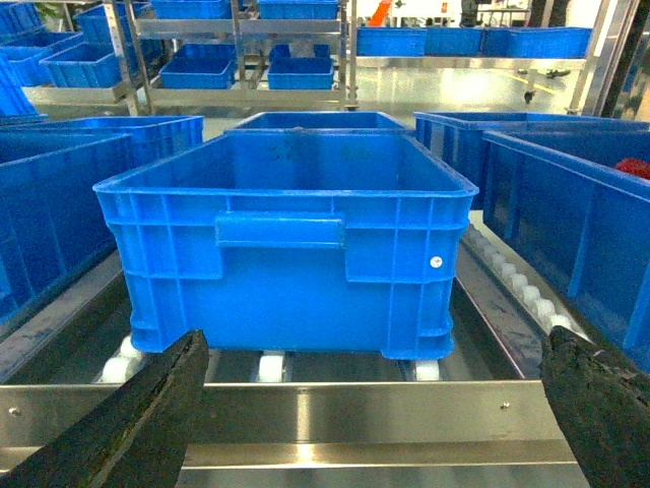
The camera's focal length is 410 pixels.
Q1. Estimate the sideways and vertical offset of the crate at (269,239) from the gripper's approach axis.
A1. 6.1 centimetres to the left, 8.3 centimetres down.

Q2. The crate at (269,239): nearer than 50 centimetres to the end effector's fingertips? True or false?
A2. True.

